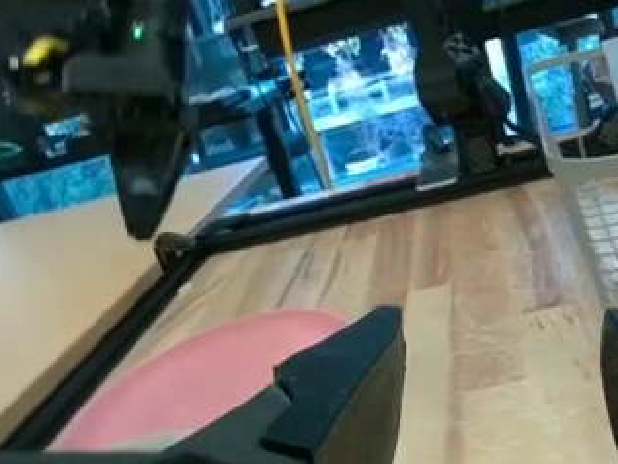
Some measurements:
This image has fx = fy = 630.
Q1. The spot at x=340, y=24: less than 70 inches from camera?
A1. Yep.

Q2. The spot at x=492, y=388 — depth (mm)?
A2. It's 402 millimeters away.

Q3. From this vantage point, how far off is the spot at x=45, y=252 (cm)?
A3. Somewhere near 127.8 centimeters.

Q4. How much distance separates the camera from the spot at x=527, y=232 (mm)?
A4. That's 617 millimeters.

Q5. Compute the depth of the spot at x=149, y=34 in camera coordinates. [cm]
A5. I'd say 44.6 centimeters.

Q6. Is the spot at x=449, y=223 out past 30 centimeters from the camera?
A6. Yep.

